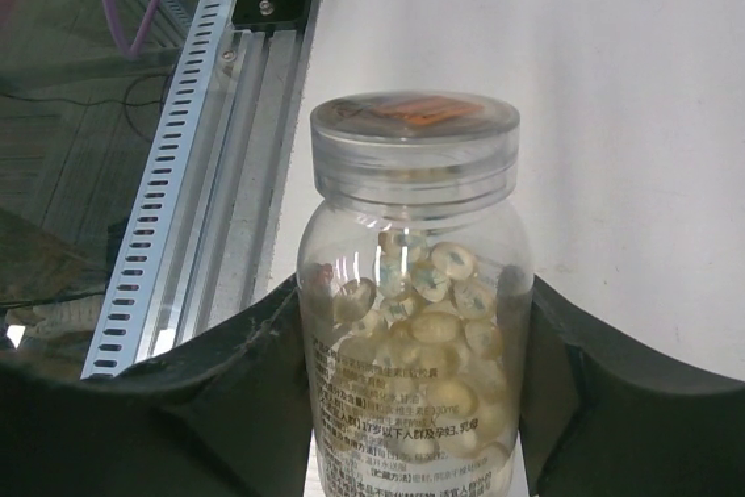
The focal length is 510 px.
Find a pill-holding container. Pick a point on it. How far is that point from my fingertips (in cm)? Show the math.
Where the fingertips would meet: at (417, 274), depth ≈ 14.9 cm
Pill-holding container: at (415, 276), depth ≈ 8.8 cm
Ahead = object depth − fingertip depth = 8.8 − 14.9 = -6.1 cm
Right of the fingertips ≈ 0.0 cm
Down from the fingertips ≈ -0.7 cm
Straight-line distance = √(ahead² + right² + down²) = √((-6.1)² + 0.0² + (-0.7)²) = 6.1 cm
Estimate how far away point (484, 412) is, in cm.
10.3
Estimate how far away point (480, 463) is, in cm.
10.7
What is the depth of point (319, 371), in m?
0.105
